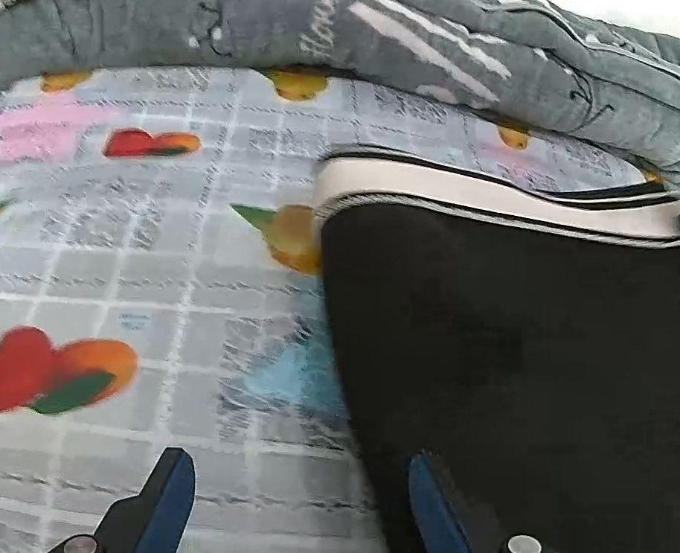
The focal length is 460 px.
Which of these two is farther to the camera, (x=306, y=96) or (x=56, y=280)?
(x=306, y=96)

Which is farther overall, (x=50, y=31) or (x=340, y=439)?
(x=50, y=31)

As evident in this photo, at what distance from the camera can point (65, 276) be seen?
22.2 cm

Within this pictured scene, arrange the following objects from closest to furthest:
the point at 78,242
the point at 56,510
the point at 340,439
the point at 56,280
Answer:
the point at 56,510 → the point at 340,439 → the point at 56,280 → the point at 78,242

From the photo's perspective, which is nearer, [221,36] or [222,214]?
[222,214]

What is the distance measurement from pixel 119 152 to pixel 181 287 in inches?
6.97

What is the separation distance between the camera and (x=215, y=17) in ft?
1.363

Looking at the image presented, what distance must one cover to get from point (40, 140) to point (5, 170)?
0.052 meters

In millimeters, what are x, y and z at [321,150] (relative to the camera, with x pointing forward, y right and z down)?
(389, -15, -110)

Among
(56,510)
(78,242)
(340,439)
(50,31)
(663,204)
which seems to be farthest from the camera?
(50,31)

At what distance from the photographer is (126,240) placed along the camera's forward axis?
25.1cm

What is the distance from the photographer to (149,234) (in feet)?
0.847

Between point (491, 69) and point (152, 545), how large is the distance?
0.490 meters

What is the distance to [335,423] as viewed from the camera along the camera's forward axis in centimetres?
18.8

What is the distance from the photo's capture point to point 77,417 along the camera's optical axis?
163 mm

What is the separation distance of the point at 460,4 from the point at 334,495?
48.8 cm

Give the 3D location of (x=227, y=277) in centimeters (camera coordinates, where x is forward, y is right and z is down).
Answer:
(24.3, -6.1, 0.0)

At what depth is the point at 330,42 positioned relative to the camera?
421 mm

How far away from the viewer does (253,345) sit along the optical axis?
0.211 metres

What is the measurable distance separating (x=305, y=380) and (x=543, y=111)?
43.5 centimetres

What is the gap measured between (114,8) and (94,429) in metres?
0.463

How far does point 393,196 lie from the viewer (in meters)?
0.222

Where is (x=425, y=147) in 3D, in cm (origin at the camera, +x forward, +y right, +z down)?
(43.0, 8.4, -12.7)
